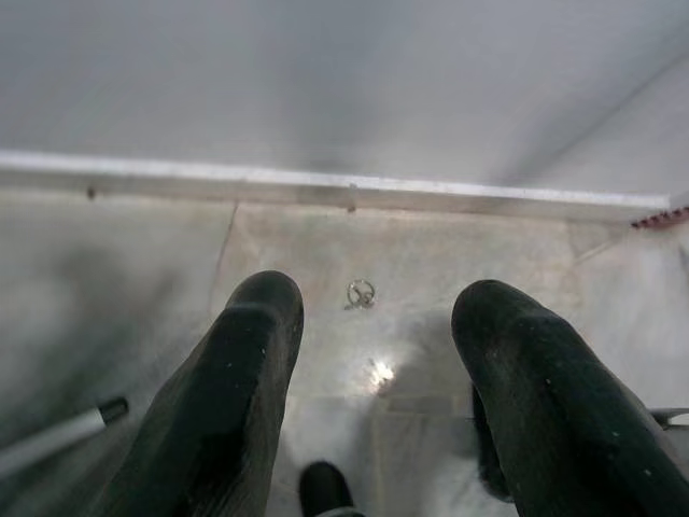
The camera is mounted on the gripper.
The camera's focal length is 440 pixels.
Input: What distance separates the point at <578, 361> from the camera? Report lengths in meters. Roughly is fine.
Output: Roughly 0.07 m from the viewpoint.
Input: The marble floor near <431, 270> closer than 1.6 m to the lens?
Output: yes
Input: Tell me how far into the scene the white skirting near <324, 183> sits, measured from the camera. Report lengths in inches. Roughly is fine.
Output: I'd say 24 in.
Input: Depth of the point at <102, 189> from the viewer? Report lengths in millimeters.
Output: About 608 mm from the camera.
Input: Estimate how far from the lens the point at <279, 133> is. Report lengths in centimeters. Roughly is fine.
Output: The camera is 49 cm from the point at <279, 133>.
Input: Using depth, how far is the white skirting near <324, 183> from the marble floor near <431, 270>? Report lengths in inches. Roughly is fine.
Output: About 9 in, straight-line.
